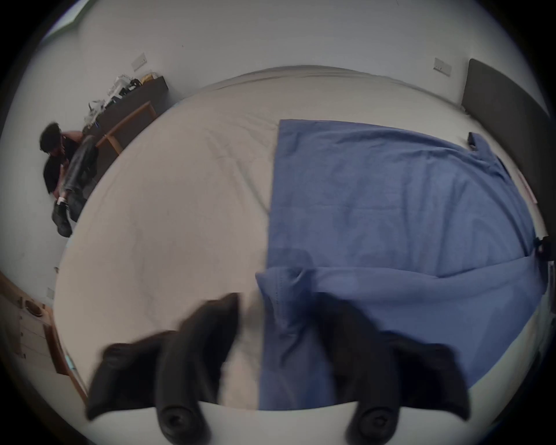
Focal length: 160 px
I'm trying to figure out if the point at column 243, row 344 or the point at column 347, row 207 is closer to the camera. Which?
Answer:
point at column 243, row 344
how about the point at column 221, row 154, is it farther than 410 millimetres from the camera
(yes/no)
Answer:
no
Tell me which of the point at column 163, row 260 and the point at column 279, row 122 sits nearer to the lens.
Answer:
point at column 163, row 260
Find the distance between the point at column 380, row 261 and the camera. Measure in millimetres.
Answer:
117
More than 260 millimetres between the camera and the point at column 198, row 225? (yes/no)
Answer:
no
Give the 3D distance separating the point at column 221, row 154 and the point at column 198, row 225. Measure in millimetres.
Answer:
128
